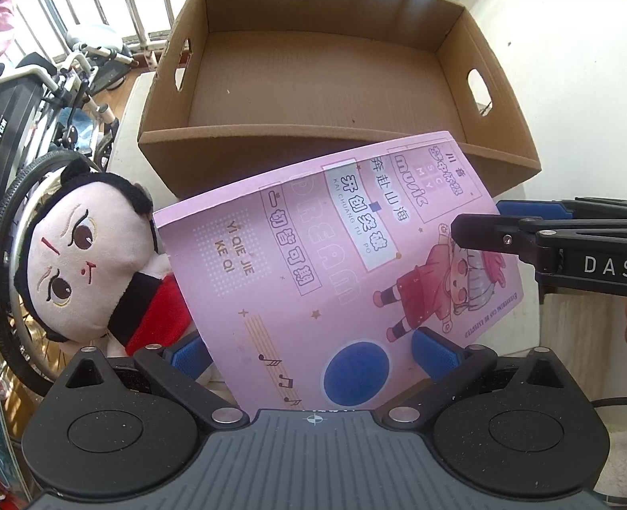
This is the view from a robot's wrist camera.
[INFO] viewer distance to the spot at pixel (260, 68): 31.0 centimetres
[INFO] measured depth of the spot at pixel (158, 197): 28.6 centimetres
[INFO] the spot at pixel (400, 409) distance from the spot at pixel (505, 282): 15.4 centimetres
